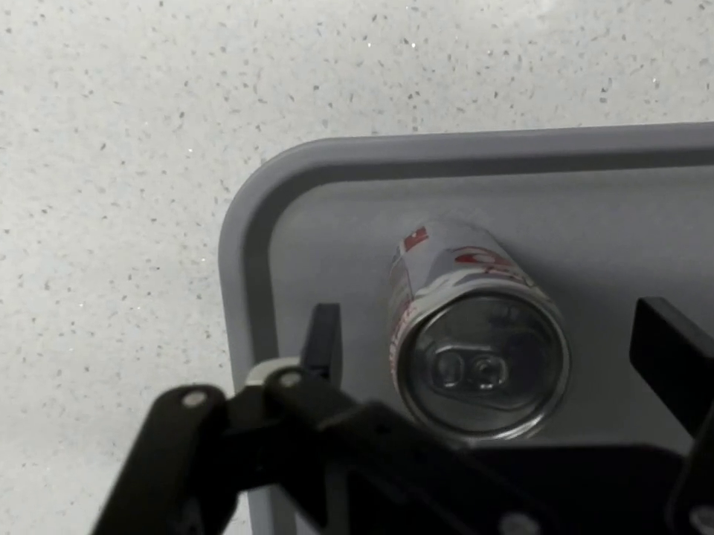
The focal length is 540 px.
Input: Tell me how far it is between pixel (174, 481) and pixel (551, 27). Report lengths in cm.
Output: 23.2 cm
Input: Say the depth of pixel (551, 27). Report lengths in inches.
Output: 9.2 in
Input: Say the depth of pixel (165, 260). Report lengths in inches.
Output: 10.6 in
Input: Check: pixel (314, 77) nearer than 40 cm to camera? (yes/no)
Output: yes
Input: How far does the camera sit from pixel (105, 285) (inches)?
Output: 10.8 in
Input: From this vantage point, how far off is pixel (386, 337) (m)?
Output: 0.272 m
